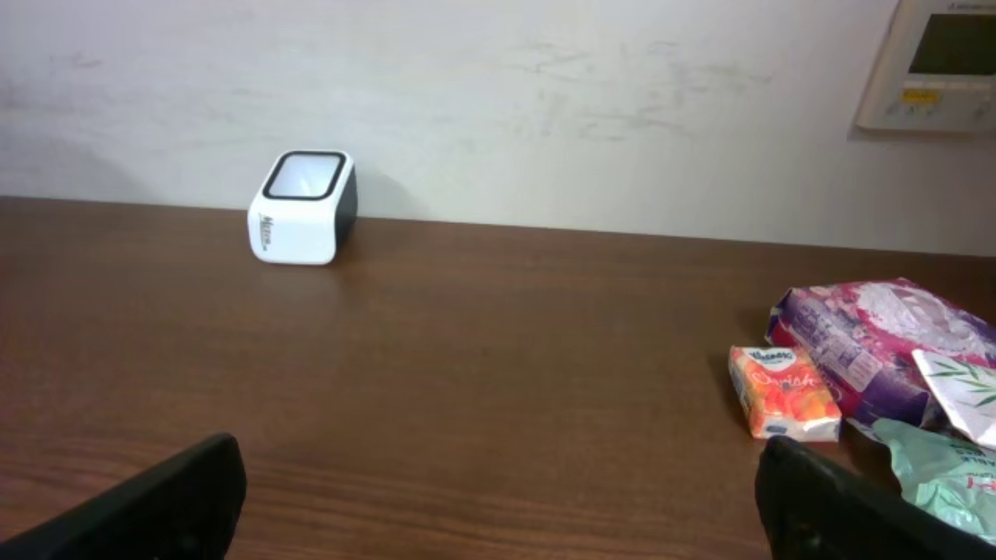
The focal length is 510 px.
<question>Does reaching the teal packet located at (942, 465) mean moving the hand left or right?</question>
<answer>right</answer>
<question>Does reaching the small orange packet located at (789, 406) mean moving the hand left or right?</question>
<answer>right</answer>
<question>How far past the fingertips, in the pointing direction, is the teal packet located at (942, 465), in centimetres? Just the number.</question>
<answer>13.3</answer>
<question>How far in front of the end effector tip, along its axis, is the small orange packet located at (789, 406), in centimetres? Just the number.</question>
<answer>18.9</answer>
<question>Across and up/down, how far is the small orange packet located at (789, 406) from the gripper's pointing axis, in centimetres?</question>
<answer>19.0 right, 13.8 down</answer>
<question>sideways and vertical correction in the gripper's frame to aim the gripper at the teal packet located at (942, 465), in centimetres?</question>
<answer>24.0 right, 13.2 down</answer>
